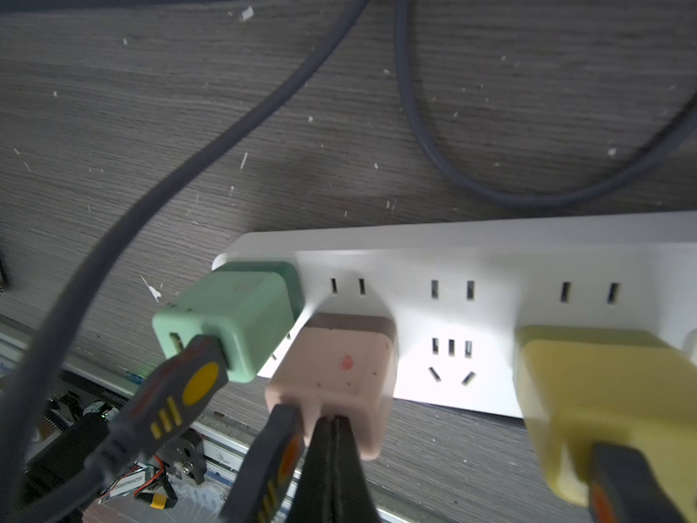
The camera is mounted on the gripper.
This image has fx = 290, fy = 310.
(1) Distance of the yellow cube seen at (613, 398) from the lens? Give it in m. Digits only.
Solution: 0.083
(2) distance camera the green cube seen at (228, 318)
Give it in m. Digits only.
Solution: 0.104
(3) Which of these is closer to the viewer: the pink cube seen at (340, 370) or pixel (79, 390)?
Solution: pink cube seen at (340, 370)
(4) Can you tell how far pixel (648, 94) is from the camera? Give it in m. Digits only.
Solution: 0.097
